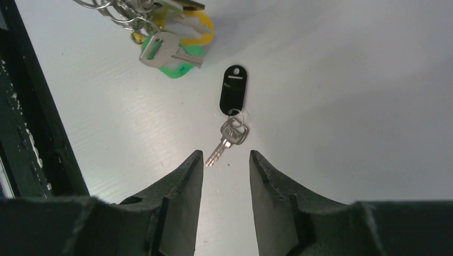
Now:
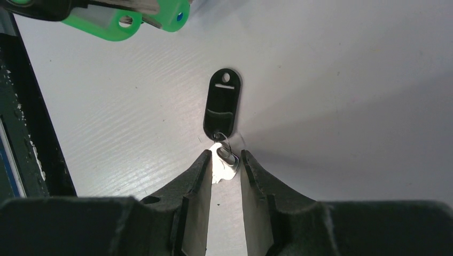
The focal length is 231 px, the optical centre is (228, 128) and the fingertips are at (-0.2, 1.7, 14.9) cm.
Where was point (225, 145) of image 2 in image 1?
[237, 118]
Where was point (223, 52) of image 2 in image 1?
[234, 54]
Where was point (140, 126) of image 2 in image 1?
[160, 108]
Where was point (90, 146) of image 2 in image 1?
[103, 130]
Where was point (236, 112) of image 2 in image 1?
[245, 95]
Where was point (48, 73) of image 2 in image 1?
[60, 64]
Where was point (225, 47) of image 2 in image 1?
[235, 51]
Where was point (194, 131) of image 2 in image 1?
[211, 110]
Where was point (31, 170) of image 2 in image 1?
[24, 159]
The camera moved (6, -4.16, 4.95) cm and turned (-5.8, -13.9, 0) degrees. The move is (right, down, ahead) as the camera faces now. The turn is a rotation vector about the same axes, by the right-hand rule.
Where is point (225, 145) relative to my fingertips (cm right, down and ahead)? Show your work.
Same point in image 1: (237, 118)
Lens distortion: small
Corrected for the turn = (237, 118) rotated by (5.8, 13.9, 0) degrees = (295, 93)
Parallax in x = 295 - 225 = 70 px
Pixels from centre = 295 - 228 = 67 px
Depth = (focal length * move right - pixels from centre * move ahead) / parallax = (231 * 6 - 67 * 4.95) / 70 = (1386 - 331.65) / 70 = 1054.35 / 70 = 15.1 cm
Right of the camera = (x - centre x) * depth / focal length = (225 - 228) * 15.1 / 231 = -0.2 cm
Down from the camera = (y - centre y) * depth / focal length = (145 - 128) * 15.1 / 231 = 1.1 cm
Offset = (right, down, depth) - fingertips = (-0.2, 1.1, 15.1) - (-0.2, 1.7, 14.9) = (0.0, -0.6, 0.2) cm
Between the fingers? maybe
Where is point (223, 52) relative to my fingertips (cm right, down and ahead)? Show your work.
Same point in image 1: (234, 54)
Lens distortion: small
Corrected for the turn = (234, 54) rotated by (5.8, 13.9, 0) degrees = (293, 24)
Parallax in x = 293 - 223 = 70 px
Pixels from centre = 293 - 228 = 65 px
Depth = (focal length * move right - pixels from centre * move ahead) / parallax = (231 * 6 - 65 * 4.95) / 70 = (1386 - 321.75) / 70 = 1064.25 / 70 = 15.2 cm
Right of the camera = (x - centre x) * depth / focal length = (223 - 228) * 15.2 / 231 = -0.3 cm
Down from the camera = (y - centre y) * depth / focal length = (52 - 128) * 15.2 / 231 = -5.0 cm
Offset = (right, down, depth) - fingertips = (-0.3, -5.0, 15.2) - (-0.2, 1.7, 14.9) = (-0.1, -6.7, 0.3) cm
Between the fingers? no
